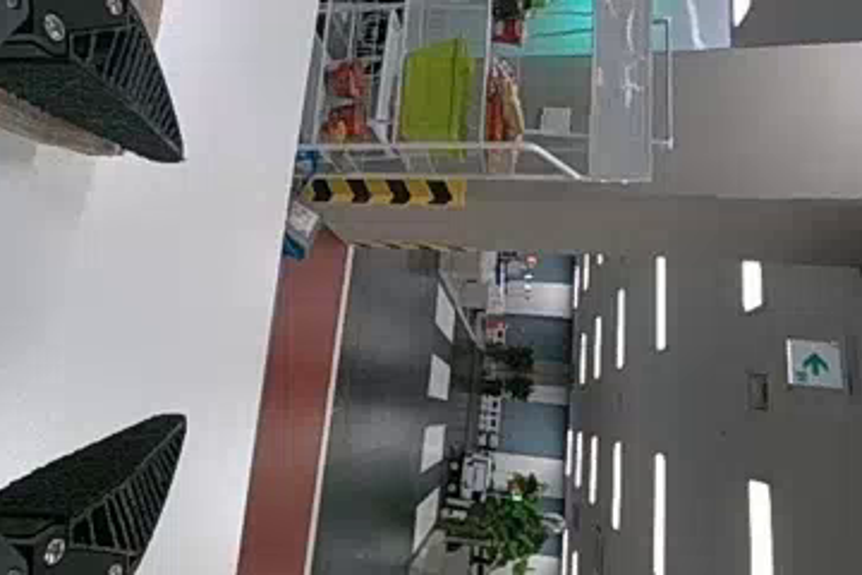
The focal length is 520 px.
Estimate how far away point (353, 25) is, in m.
2.105
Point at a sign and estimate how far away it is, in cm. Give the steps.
Position in the image: (812, 355)
Opposite edges: (816, 341), (816, 386)
Span in pixels = 386 - 341 = 45 px
True span ~ 22.8 cm
Distance from the camera = focal length * true span / span in pixels = 520 * 22.8 / 45 = 263.5 cm
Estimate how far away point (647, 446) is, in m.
6.151
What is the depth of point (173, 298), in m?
0.398
